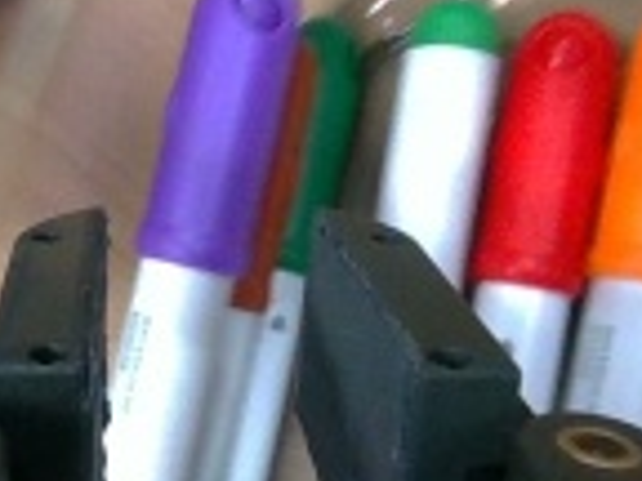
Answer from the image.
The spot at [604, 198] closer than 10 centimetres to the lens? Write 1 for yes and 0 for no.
0
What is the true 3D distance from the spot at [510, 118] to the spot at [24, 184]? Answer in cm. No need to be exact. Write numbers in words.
Ten centimetres
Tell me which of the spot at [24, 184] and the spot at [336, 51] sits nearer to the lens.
The spot at [336, 51]
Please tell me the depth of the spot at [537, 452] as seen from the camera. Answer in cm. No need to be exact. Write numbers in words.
Seven centimetres
